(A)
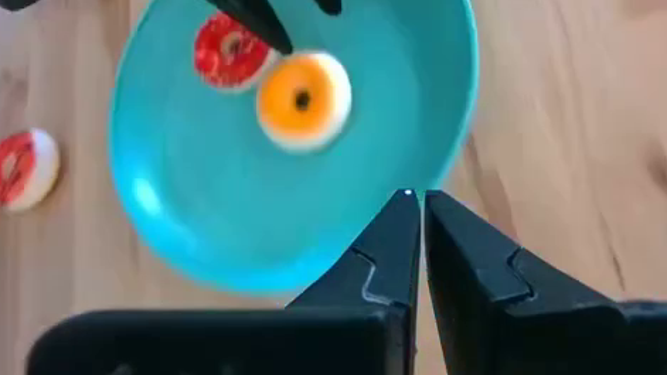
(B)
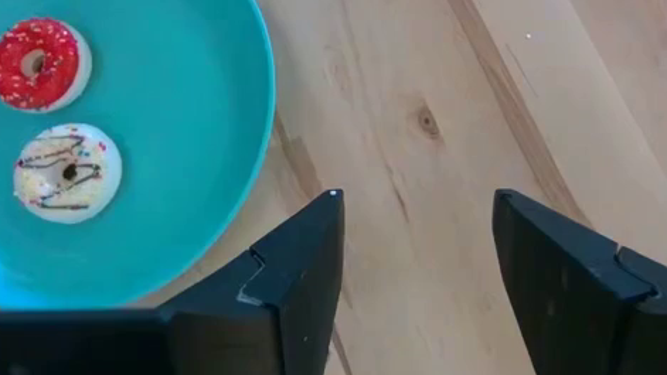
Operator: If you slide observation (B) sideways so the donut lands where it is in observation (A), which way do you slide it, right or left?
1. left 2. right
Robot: 2. right
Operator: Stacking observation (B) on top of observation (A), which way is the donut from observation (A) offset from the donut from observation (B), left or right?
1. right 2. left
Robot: 1. right
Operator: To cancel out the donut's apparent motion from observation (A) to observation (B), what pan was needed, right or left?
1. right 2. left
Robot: 2. left
